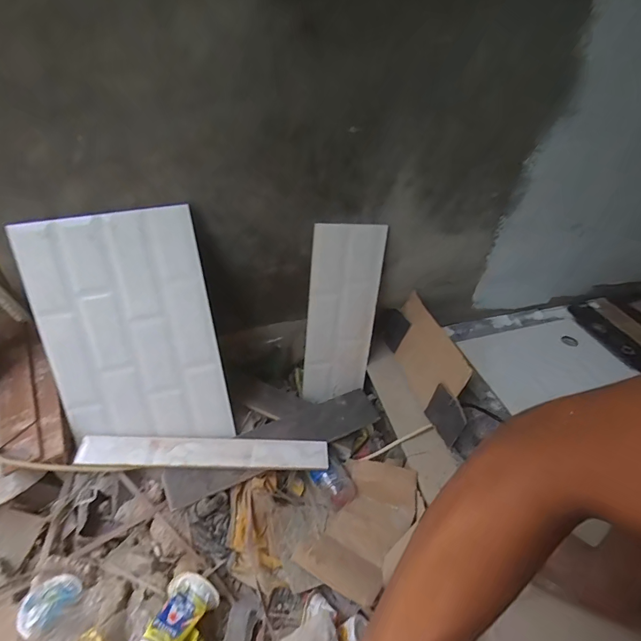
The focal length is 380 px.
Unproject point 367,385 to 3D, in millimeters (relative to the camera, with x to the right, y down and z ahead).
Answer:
(103, 143, 833)

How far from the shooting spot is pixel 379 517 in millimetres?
625

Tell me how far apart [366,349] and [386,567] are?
1.268 feet

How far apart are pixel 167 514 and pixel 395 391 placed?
454mm

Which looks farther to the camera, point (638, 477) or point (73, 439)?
point (73, 439)

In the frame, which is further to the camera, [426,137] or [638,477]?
[426,137]

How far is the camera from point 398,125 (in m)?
0.566

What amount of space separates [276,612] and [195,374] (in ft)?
1.184

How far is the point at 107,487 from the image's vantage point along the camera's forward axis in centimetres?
59.8

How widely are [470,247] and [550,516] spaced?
597mm

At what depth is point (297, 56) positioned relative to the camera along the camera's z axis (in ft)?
1.579

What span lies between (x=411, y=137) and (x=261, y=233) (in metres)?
0.279

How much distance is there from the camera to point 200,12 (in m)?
0.430

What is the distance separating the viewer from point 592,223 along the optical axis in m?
0.834

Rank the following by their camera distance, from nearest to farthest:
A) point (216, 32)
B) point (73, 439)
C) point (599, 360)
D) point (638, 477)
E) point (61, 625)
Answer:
point (638, 477)
point (216, 32)
point (61, 625)
point (73, 439)
point (599, 360)

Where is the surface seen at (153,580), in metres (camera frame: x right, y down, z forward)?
(-0.242, 0.377, 0.547)

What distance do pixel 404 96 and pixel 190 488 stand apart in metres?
0.668

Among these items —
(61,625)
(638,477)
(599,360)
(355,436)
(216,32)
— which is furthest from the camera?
(599,360)

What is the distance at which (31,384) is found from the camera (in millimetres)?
639

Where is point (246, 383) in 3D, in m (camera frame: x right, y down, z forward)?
(-0.148, 0.127, 0.755)

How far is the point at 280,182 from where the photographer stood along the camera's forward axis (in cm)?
58.1

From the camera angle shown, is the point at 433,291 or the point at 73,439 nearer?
the point at 73,439

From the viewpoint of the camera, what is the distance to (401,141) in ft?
1.916
